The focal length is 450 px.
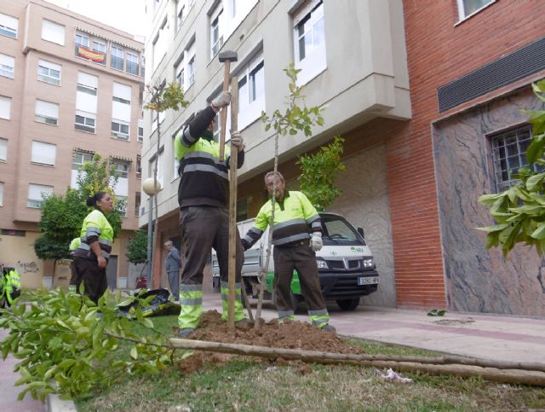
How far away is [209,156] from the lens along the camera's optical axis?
4.70m

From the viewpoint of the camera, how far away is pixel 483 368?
2.80 meters

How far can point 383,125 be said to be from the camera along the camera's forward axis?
9680 mm

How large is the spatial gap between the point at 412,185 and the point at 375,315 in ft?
8.75

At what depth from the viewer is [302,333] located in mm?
3965

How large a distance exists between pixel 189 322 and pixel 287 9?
970 centimetres

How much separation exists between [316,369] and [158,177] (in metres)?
21.1

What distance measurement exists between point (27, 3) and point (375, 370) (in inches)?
1533

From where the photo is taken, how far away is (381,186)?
32.1 ft

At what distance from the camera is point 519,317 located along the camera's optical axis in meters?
6.91

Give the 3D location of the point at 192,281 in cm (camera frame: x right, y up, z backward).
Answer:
(-80, -74, -444)

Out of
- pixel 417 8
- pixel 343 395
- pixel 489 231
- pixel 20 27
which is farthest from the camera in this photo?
pixel 20 27

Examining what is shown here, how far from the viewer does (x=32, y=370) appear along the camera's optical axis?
3.11 meters

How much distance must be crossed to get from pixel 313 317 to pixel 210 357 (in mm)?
1786

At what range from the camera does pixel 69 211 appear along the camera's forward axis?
2559 cm

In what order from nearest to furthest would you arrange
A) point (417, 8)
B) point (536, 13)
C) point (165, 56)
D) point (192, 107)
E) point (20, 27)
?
point (536, 13) → point (417, 8) → point (192, 107) → point (165, 56) → point (20, 27)

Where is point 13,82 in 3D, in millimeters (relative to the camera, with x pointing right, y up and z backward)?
(-18207, 8670, -31359)

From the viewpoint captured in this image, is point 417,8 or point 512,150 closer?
point 512,150

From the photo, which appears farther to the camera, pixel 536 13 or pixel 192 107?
pixel 192 107

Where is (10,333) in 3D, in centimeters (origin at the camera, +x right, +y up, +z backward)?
(-192, -94, -327)

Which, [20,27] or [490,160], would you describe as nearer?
[490,160]

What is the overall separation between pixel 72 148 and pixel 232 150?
31.9 metres

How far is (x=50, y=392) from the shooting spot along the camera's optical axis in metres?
2.95
